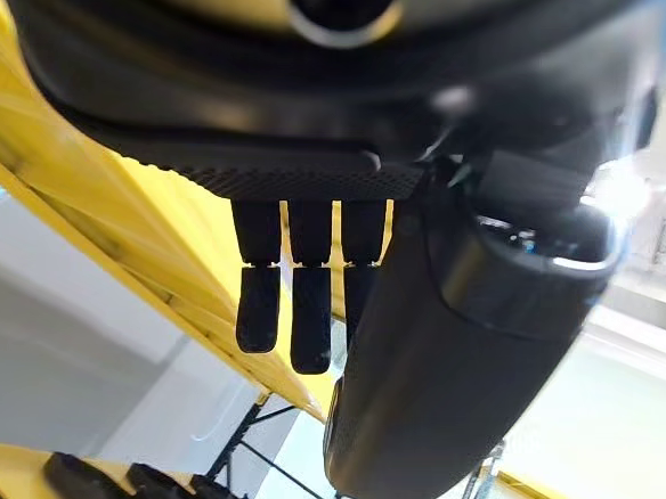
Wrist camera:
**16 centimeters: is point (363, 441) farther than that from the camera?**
no

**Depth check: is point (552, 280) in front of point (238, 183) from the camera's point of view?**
yes

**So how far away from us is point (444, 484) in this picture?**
8.4 centimeters

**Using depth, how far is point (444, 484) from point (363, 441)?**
2.4 centimeters

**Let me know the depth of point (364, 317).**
8.0 centimeters

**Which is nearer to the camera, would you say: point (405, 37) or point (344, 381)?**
point (405, 37)

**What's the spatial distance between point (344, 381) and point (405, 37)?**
7.6 centimeters

